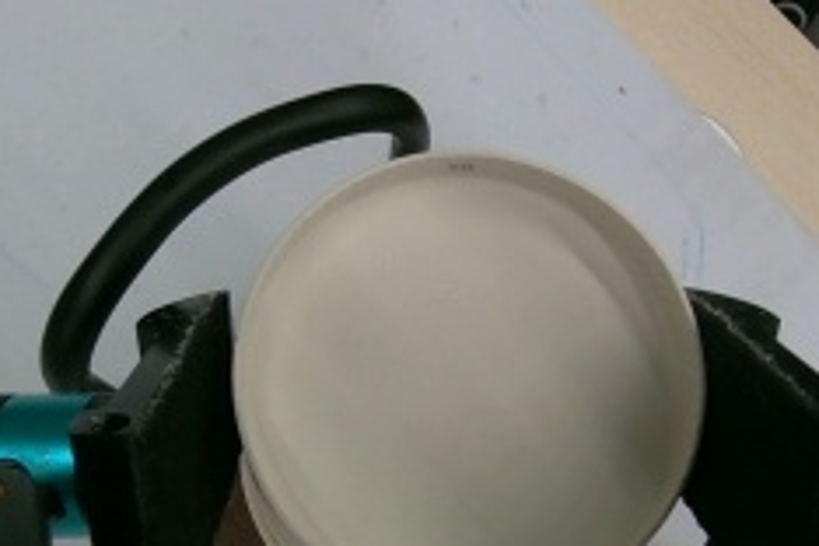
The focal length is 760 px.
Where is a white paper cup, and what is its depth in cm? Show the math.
Position in the image: (467, 358)
Opposite edges: (236, 388), (701, 388)
Apparent size = 701 - 236 = 465 px
Real size ≈ 5.6 cm
Depth = focal length * real size / apparent size = 760 * 5.6 / 465 = 9.2 cm
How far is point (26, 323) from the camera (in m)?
0.220
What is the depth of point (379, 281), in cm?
9.3
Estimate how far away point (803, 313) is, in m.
0.243
